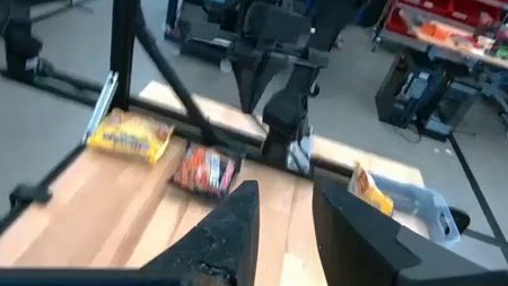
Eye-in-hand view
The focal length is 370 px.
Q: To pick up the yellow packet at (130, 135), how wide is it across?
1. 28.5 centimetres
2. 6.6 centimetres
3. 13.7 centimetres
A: 3
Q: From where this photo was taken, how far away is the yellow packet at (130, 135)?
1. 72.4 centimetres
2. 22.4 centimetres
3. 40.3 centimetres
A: 1
